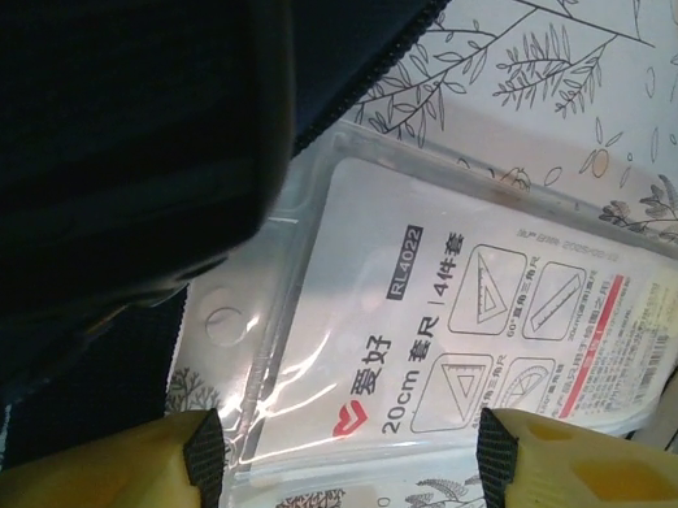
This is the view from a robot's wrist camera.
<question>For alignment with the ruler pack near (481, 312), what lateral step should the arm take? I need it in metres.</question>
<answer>That's 0.036 metres right.</answer>
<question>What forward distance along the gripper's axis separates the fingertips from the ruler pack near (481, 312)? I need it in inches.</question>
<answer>Close to 1.8 inches.</answer>
